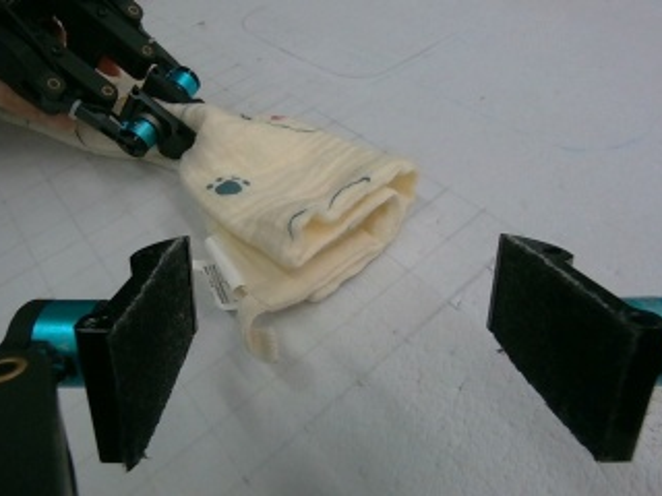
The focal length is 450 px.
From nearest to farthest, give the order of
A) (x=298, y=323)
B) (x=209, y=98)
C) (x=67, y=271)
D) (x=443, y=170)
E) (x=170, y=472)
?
(x=170, y=472) → (x=298, y=323) → (x=67, y=271) → (x=443, y=170) → (x=209, y=98)

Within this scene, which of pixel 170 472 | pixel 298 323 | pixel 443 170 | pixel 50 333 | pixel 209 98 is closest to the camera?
pixel 50 333

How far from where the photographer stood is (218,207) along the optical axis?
17.9 cm

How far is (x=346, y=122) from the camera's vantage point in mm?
250

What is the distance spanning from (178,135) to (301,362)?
4.95 inches

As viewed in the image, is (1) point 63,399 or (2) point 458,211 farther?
(2) point 458,211

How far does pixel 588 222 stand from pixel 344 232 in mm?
106

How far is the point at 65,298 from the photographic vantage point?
183 millimetres

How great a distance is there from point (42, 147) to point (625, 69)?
341 mm

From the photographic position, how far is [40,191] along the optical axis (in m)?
0.228

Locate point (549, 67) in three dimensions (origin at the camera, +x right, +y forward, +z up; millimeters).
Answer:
(127, 274, 106)

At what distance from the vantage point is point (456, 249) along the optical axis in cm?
19.1

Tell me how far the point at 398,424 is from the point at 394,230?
0.079 meters

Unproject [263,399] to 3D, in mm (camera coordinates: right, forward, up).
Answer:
(-23, 153, -52)

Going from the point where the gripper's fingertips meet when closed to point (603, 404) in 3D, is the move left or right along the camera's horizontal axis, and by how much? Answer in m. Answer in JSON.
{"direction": "right", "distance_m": 0.043}

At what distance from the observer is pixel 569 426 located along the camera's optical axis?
0.082 metres

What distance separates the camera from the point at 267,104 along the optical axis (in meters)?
0.266

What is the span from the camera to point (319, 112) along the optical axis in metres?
0.258

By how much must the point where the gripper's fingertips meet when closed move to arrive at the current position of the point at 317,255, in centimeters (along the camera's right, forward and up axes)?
(-0.5, 6.0, 0.6)

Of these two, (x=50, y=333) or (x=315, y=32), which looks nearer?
(x=50, y=333)

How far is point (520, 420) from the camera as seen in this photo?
146mm

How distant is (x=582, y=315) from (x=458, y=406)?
8.3 centimetres

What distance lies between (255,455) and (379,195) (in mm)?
104

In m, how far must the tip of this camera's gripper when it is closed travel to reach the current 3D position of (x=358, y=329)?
0.061

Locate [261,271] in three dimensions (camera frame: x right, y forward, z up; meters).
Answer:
(-0.026, 0.168, -0.009)

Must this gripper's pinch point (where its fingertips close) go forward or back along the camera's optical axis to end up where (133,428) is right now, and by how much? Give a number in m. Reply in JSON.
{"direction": "back", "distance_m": 0.043}
